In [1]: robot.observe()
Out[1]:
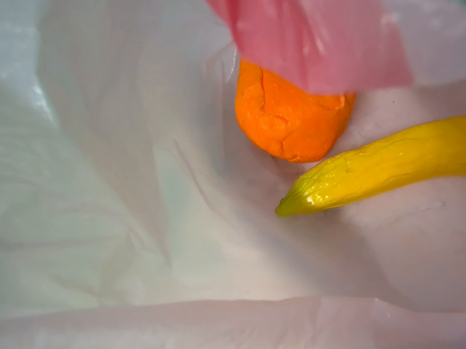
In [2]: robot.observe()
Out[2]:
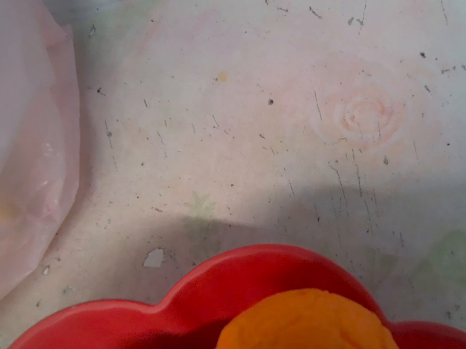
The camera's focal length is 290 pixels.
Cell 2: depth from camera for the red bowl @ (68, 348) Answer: approximately 12.7 cm
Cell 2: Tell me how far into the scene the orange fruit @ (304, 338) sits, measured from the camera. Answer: approximately 6.8 cm
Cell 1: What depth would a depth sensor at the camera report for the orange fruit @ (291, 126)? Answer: approximately 15.7 cm
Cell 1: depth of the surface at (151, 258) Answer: approximately 20.2 cm
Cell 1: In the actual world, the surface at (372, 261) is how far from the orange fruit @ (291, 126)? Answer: approximately 8.6 cm
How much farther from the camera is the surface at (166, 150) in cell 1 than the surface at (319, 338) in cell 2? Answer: 15.2 cm
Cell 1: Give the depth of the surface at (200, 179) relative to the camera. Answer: approximately 20.4 cm
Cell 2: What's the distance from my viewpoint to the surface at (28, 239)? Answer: approximately 17.8 cm
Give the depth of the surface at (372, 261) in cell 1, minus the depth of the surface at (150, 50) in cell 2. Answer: -5.4 cm
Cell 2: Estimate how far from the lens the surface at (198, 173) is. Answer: approximately 18.0 cm
